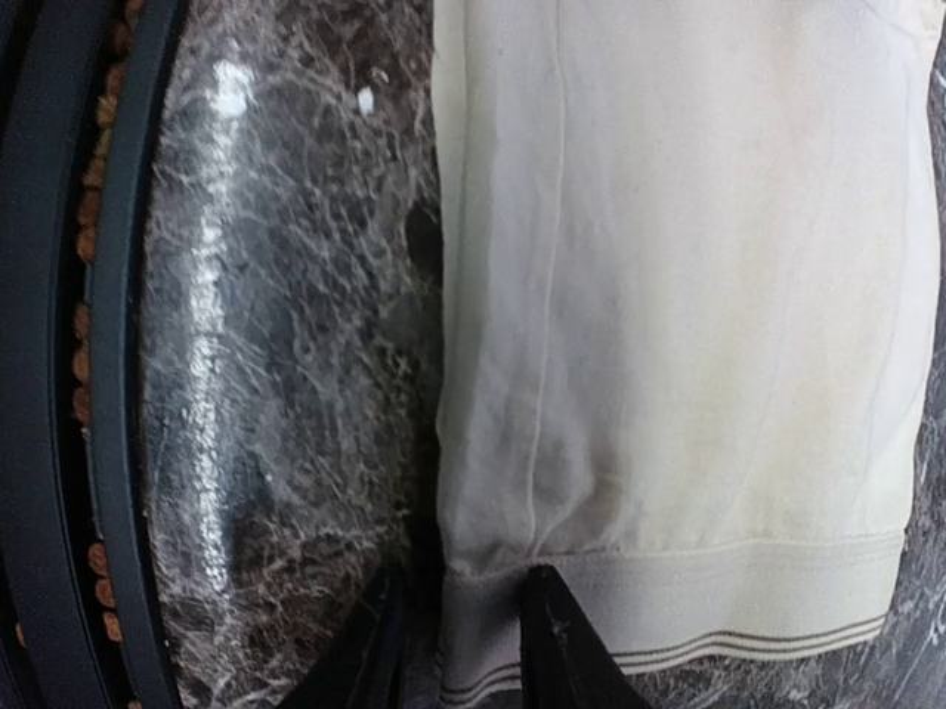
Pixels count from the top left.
<question>Is the cloth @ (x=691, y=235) at a distance of less than 2 inches from the tips of the gripper fingers?</question>
<answer>No.</answer>
